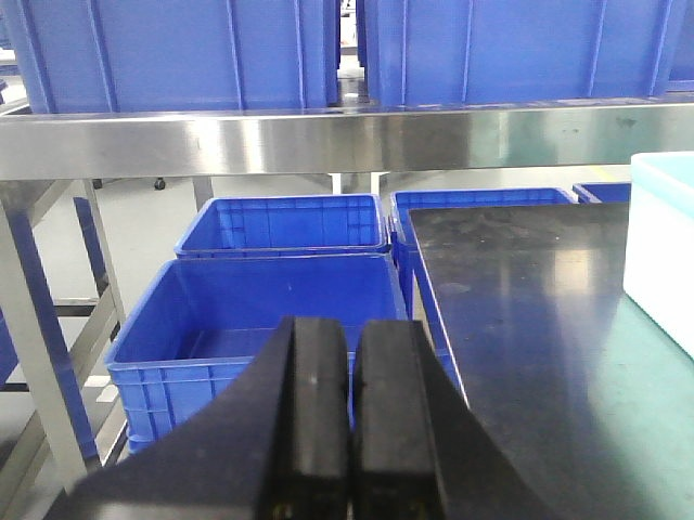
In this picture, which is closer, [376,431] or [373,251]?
[376,431]

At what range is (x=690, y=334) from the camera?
0.331m

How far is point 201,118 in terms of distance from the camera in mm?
535

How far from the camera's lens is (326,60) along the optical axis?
580 millimetres

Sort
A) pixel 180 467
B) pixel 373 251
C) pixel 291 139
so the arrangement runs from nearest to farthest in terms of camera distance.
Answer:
pixel 180 467, pixel 291 139, pixel 373 251

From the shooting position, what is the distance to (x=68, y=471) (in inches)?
30.65

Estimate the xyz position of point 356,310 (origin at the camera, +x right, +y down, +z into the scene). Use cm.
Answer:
(5.1, 15.0, 109.4)

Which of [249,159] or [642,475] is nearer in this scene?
[642,475]

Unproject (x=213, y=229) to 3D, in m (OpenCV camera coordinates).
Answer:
(-0.284, -0.019, 1.300)

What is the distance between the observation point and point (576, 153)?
1.797 ft

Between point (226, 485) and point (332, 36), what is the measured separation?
1.890ft

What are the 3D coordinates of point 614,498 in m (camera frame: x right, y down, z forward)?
(0.132, 0.122, 0.253)

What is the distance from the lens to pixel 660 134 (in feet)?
1.770

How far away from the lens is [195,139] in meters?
0.542

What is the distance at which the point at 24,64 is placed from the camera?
1.854 ft

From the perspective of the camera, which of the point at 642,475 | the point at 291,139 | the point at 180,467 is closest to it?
the point at 180,467

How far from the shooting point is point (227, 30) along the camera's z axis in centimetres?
55.7

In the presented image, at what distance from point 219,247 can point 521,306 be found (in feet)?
3.296

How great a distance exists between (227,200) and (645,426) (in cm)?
115.2

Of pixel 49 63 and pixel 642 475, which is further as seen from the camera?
pixel 49 63

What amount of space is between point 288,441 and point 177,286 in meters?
1.002

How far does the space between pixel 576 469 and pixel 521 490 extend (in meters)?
0.235

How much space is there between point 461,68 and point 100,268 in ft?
3.510
